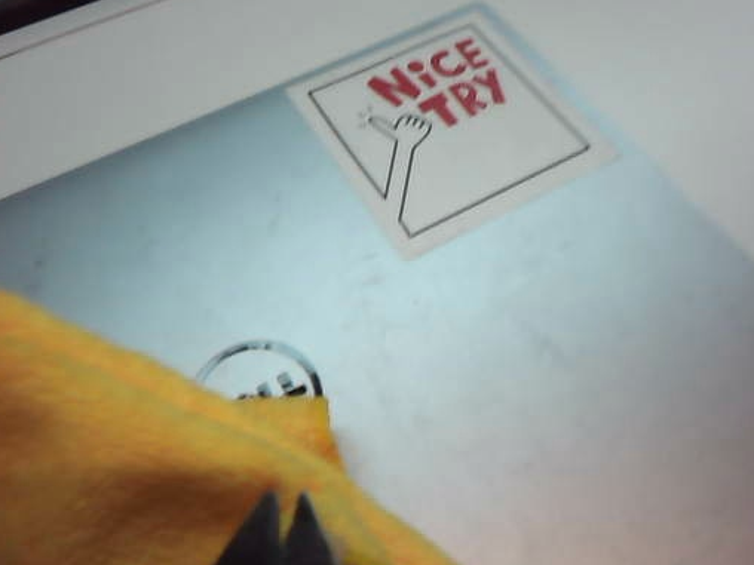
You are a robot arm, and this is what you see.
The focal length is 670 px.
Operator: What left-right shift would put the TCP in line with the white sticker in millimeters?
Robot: right 41
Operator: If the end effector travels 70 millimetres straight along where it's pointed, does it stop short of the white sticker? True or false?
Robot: true
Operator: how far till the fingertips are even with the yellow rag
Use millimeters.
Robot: 17
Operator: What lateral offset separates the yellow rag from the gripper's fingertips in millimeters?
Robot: left 34
